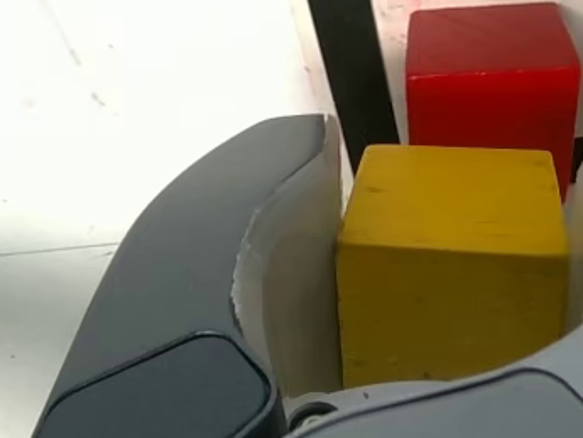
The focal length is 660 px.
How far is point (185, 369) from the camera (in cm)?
7.0
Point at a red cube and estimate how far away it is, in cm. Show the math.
Location: (492, 78)
Opposite edges: (406, 84), (578, 98)
Apparent size = sqrt((578 - 406)**2 + (98 - 84)**2) = 173 px
Real size ~ 4.0 cm
Distance from the camera = focal length * real size / apparent size = 660 * 4.0 / 173 = 15.3 cm
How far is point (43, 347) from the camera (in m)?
0.297
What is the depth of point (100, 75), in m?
0.210
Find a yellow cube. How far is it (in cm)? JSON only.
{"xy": [450, 259], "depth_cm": 11.1}
